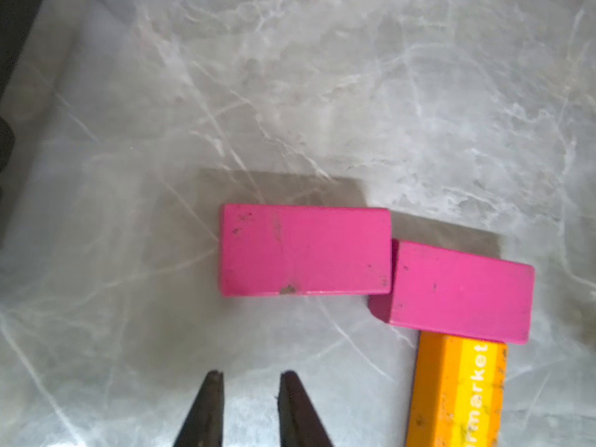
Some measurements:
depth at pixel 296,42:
12.7 cm
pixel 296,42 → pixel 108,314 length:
11.7 cm
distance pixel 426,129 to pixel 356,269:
6.8 cm
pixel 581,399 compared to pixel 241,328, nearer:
pixel 241,328
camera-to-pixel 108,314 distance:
10.5 cm
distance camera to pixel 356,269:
11.9 cm
